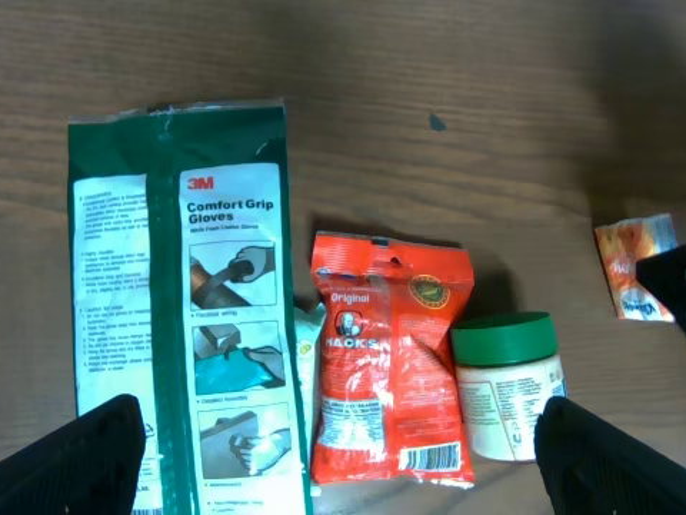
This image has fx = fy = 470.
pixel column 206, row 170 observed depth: 11.0 inches.
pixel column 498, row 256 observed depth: 14.0 inches.
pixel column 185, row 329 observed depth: 10.4 inches.
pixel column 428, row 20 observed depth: 14.2 inches.
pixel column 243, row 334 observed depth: 10.5 inches.
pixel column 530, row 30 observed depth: 15.0 inches.
